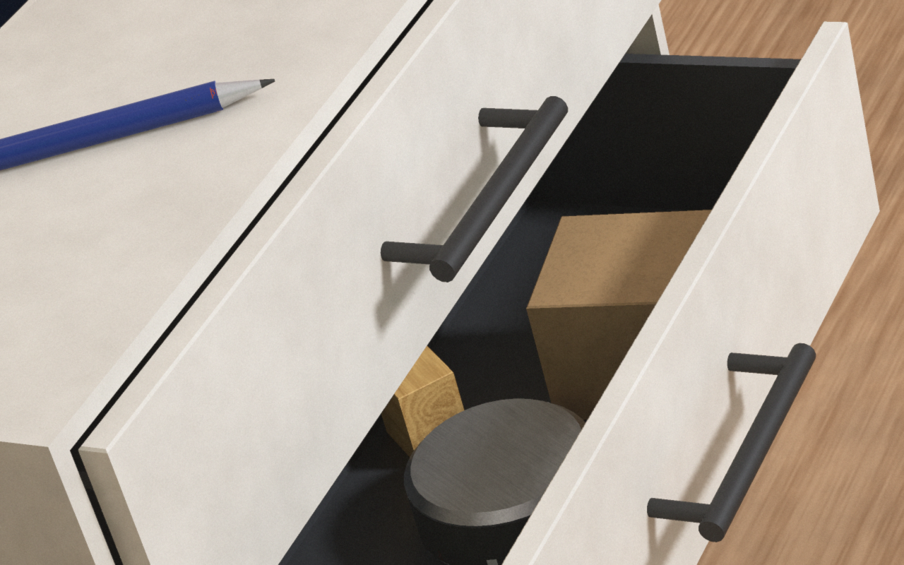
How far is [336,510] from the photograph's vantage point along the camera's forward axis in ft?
4.035

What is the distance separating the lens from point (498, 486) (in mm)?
1161

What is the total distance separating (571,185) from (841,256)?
166 mm

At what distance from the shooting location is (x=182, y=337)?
3.133 ft

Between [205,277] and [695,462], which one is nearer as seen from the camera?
[205,277]

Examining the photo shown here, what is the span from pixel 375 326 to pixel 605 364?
0.593 feet

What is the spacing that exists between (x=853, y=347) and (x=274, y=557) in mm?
535

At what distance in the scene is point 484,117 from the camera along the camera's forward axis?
113.4 cm

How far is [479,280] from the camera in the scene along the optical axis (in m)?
1.355

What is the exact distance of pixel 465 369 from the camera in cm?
129.6

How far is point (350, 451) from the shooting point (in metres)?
1.058

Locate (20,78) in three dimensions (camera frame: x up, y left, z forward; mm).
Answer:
(84, 178, 1121)

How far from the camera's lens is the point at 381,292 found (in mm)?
1071

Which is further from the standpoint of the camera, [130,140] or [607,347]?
[607,347]

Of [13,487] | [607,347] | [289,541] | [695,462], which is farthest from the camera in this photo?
[607,347]

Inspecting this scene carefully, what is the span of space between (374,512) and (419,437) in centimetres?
4.0

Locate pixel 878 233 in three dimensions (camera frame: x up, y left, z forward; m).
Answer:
(0.028, -0.243, 1.541)
